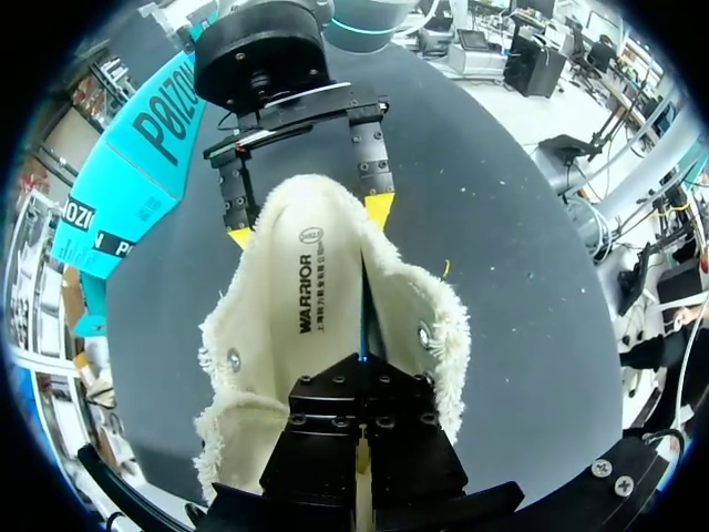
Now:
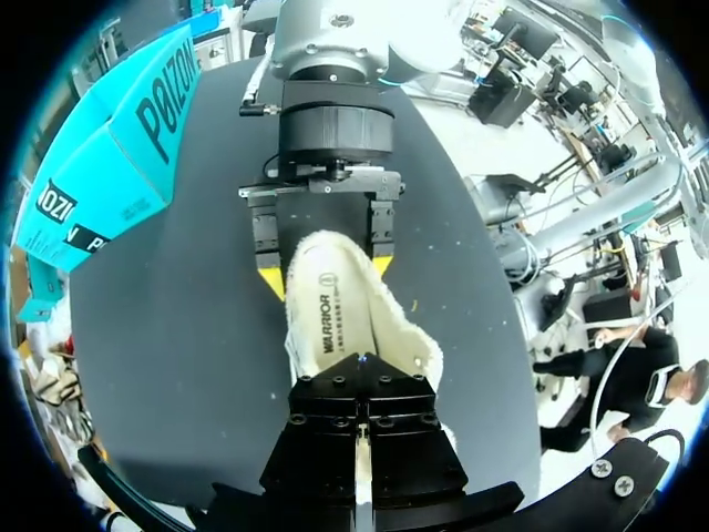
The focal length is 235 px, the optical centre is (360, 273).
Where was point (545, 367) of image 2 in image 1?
[625, 358]
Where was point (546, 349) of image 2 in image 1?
[625, 338]
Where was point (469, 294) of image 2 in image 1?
[530, 251]
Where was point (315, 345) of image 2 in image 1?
[297, 326]
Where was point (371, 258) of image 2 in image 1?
[362, 200]
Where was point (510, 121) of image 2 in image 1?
[549, 89]
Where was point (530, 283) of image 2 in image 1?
[603, 260]
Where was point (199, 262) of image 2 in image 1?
[201, 247]
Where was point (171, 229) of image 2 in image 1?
[181, 223]
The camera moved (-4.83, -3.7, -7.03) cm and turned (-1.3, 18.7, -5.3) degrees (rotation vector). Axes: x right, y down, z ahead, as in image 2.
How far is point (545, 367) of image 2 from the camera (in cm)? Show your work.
Same point in image 1: (625, 358)
Lens distortion: too large to triangulate
Depth by eye ≈ 92.1 cm
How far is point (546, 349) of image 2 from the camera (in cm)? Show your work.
Same point in image 1: (625, 338)
Lens distortion: too large to triangulate
Depth by eye ≈ 108.6 cm
